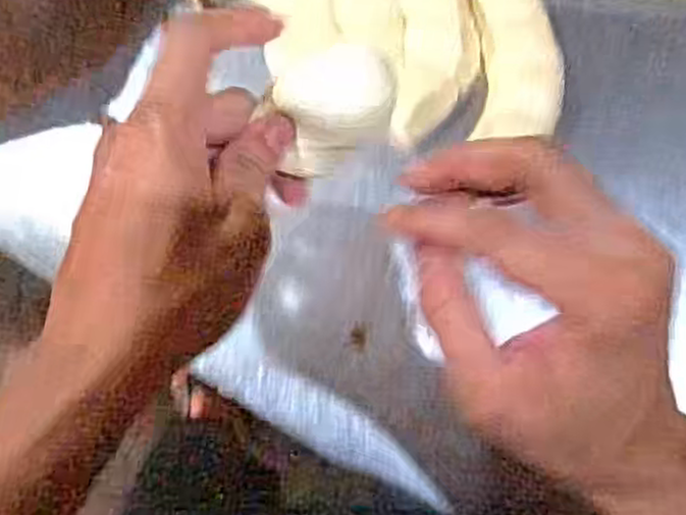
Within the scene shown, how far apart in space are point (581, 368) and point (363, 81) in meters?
0.13

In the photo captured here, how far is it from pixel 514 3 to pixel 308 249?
0.794 feet

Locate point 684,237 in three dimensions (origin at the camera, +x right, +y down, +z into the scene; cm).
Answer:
(25.9, -1.6, 56.3)

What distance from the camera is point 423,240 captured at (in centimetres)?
26.6

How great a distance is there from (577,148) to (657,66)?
0.287 ft

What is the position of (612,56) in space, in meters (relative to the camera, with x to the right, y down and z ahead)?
(0.213, -0.158, 0.570)

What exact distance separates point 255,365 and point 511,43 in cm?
30.0

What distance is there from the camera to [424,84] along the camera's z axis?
545 mm

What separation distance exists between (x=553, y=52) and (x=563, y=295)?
350 millimetres

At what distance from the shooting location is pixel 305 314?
1.781ft

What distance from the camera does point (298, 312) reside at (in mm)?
543

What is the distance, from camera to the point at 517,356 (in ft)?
0.81

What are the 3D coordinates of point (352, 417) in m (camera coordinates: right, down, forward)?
(0.007, 0.108, 0.534)

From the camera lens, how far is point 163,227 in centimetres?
24.7

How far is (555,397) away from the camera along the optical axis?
24.6cm

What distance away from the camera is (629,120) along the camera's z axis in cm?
57.1

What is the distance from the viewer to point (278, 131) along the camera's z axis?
295 millimetres

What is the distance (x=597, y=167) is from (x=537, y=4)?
0.14 metres
